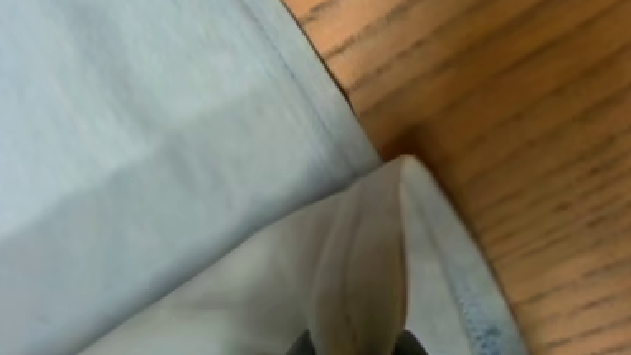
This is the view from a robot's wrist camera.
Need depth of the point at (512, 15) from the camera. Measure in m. Roughly 0.137m from the viewpoint.
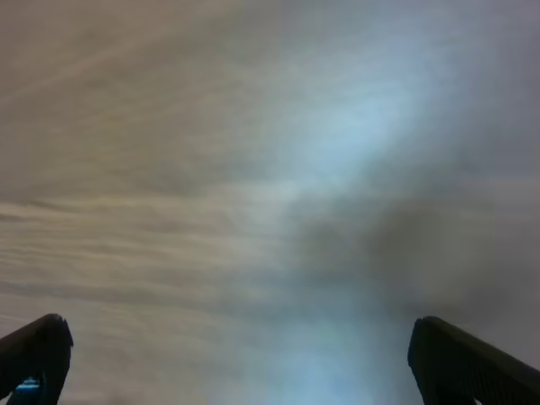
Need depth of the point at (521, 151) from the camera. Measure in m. Roughly 0.199m from the viewpoint.
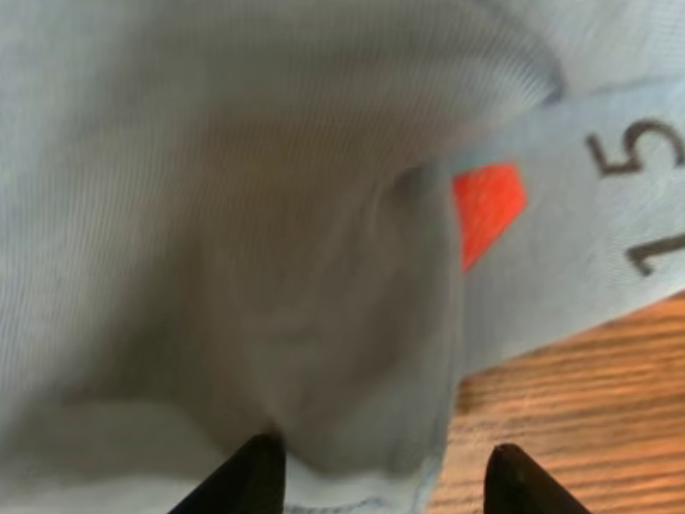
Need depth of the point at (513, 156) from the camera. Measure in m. Roughly 0.084m from the viewpoint.
